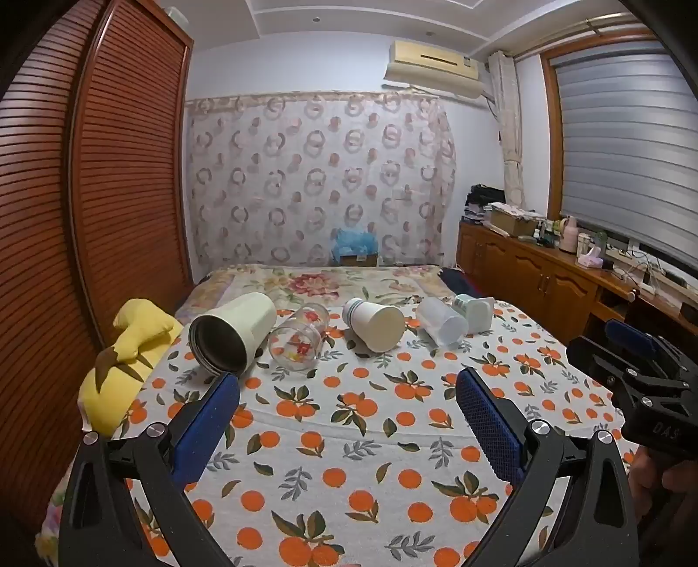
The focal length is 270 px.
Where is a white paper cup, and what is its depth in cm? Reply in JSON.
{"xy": [375, 323], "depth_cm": 36.5}
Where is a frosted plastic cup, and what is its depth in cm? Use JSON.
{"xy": [441, 321], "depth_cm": 37.7}
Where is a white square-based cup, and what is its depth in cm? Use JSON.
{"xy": [476, 312], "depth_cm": 42.2}
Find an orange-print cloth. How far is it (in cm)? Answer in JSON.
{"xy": [349, 436], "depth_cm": 24.5}
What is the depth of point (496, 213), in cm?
177.4
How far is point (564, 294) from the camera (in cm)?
114.0
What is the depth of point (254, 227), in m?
2.126
